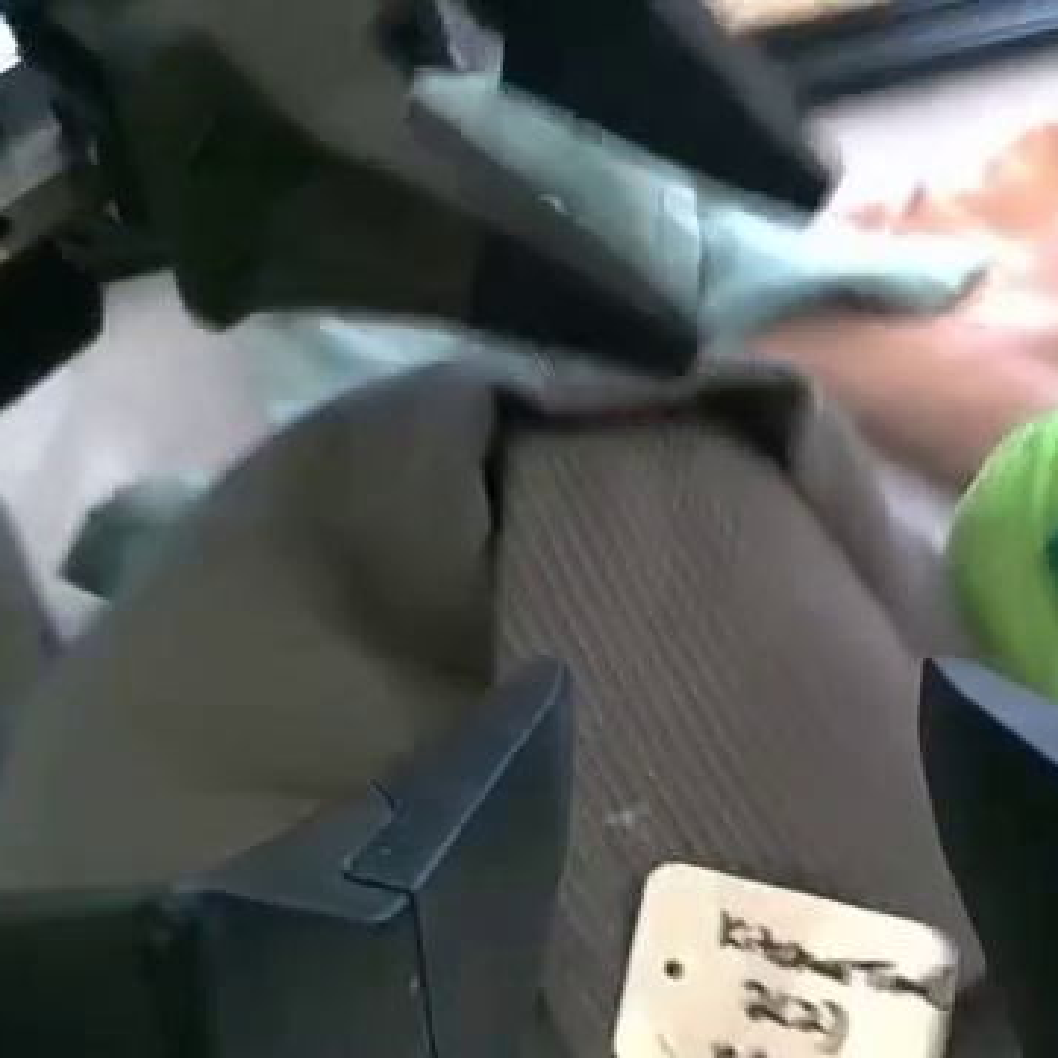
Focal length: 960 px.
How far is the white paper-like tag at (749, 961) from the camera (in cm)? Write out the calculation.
True size ~ 5.0 cm
Opposite edges: (630, 961), (956, 961)
Apparent size = 956 - 630 = 326 px
Distance = focal length * true size / apparent size = 960 * 5.0 / 326 = 14.7 cm
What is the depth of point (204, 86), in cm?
11.5
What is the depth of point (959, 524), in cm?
19.6
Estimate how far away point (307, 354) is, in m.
0.30
